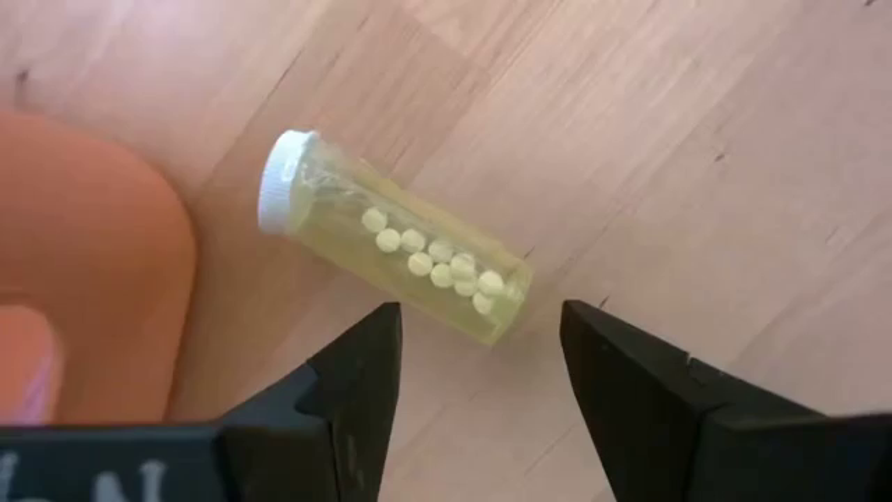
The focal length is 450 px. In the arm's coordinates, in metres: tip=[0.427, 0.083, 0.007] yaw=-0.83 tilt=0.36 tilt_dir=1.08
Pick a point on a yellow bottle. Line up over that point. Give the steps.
Yellow bottle: pixel (397, 257)
Going straight down, the gripper lands at: (488, 326)
Error right in the picture ≈ -0.021 m
Error up in the picture ≈ 0.017 m
Picture right, in the arm's axes = (cos(yaw), sin(yaw)) = (cos(-0.83), sin(-0.83)) = (0.675, -0.738)
Picture up, in the arm's axes = (-sin(yaw), cos(yaw)) = (0.738, 0.675)
Move = error right × picture right + error up × picture up = -0.021 × (0.675, -0.738) + 0.017 × (0.738, 0.675) = (-0.002, 0.027) m
Target = tip + move = (0.427, 0.083) + (-0.002, 0.027) = (0.425, 0.110) m
Length of the move = √((-0.002)² + 0.027²) = 0.027 m
Already lined up (within 0.02 m)? 0.027 ≥ 0.02, so no
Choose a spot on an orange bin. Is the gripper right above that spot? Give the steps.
Orange bin: pixel (84, 265)
Going straight down, the gripper lands at: (488, 326)
Error right in the picture ≈ -0.074 m
Error up in the picture ≈ 0.016 m
Picture right, in the arm's axes = (cos(yaw), sin(yaw)) = (cos(-0.83), sin(-0.83)) = (0.675, -0.738)
Picture up, in the arm's axes = (-sin(yaw), cos(yaw)) = (0.738, 0.675)
Move = error right × picture right + error up × picture up = -0.074 × (0.675, -0.738) + 0.016 × (0.738, 0.675) = (-0.038, 0.065) m
Target = tip + move = (0.427, 0.083) + (-0.038, 0.065) = (0.389, 0.148) m
Length of the move = √((-0.038)² + 0.065²) = 0.075 m
Lined up (within 0.02 m)? 0.075 ≥ 0.02, so no
